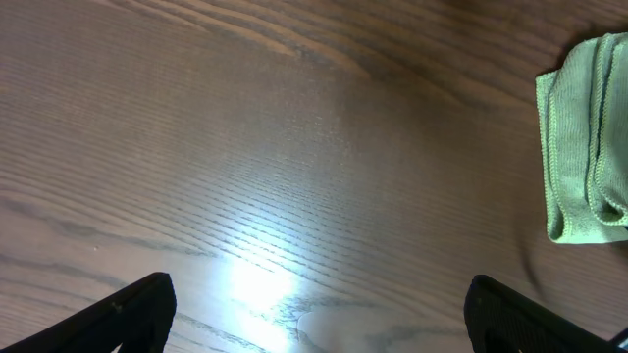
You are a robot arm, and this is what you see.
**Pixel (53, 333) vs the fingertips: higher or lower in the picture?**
In the picture, pixel (53, 333) appears lower than the fingertips.

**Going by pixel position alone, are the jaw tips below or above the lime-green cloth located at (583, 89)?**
The jaw tips appear below the lime-green cloth located at (583, 89) in the image.

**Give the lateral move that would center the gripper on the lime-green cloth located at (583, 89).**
20.1 centimeters right to line up with the lime-green cloth located at (583, 89).

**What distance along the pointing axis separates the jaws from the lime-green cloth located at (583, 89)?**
I'd say 17.2 centimeters.

